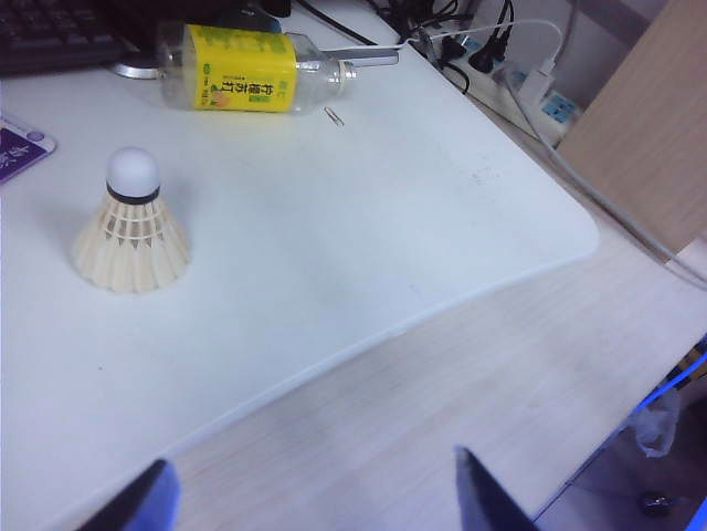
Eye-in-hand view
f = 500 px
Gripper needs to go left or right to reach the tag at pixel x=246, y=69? Pretty sure it's left.
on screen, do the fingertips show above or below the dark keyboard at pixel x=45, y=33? In the picture, the fingertips are below the dark keyboard at pixel x=45, y=33.
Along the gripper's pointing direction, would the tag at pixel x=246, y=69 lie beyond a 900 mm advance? no
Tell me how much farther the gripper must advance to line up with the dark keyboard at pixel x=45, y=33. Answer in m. Estimated 0.358 m.
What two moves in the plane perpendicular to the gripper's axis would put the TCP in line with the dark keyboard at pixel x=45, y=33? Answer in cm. Move the gripper 23.9 cm to the left and 4.9 cm up.
